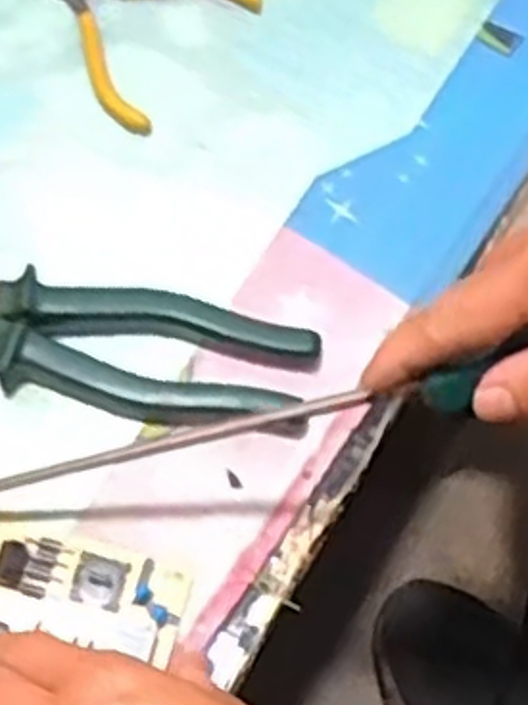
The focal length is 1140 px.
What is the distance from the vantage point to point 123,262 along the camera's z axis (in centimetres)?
51.6

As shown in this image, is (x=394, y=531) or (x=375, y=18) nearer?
(x=375, y=18)

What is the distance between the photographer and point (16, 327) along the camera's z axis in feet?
1.576

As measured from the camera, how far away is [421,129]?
21.63 inches

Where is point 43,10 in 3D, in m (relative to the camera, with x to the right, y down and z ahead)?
(-0.104, -0.158, 0.560)

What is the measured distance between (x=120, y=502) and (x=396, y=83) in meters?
0.243

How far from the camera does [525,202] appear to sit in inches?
21.85

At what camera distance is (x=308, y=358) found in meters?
0.492

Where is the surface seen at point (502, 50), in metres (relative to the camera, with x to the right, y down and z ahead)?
(0.114, -0.142, 0.574)

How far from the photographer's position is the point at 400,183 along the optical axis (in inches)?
21.20

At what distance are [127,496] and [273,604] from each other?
7.6cm

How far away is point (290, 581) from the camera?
1.554 feet

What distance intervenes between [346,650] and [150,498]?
302mm

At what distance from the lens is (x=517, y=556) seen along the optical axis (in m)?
0.753

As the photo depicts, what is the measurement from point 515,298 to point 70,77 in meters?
0.289

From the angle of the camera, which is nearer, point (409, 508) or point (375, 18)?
point (375, 18)

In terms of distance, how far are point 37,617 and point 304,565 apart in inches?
4.48

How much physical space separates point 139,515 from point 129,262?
11.7cm

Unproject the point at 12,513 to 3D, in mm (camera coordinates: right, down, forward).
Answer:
(-104, 67, 463)

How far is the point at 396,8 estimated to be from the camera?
0.576m

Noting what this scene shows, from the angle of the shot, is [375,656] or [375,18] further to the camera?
[375,656]
